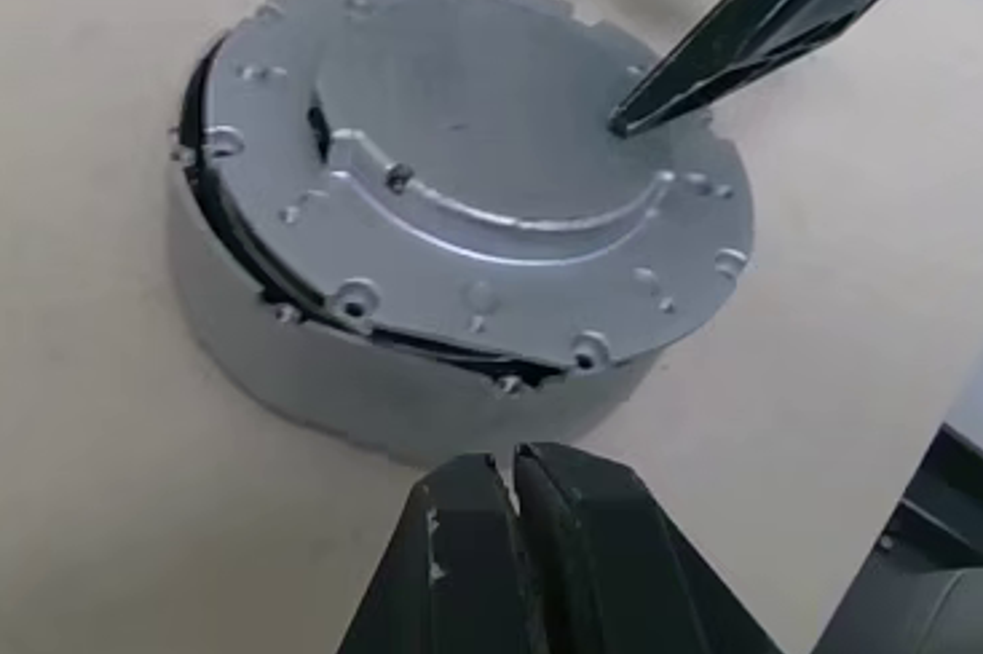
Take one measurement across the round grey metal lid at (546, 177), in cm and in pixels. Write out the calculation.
Physical size ≈ 8.8 cm
Edge pixels: (205, 110), (751, 218)
Apparent size = √((751 - 205)² + (218 - 110)²) = 557 px
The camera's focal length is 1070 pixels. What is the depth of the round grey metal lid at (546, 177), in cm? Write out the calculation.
Distance from the camera = focal length · physical size / apparent size = 1070 · 8.8 / 557 = 16.9 cm
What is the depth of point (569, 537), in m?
0.075
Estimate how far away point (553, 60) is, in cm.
17.8
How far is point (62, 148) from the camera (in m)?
0.186
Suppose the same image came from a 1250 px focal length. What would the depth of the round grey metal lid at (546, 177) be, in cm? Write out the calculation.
Distance from the camera = focal length · physical size / apparent size = 1250 · 8.8 / 557 = 19.7 cm
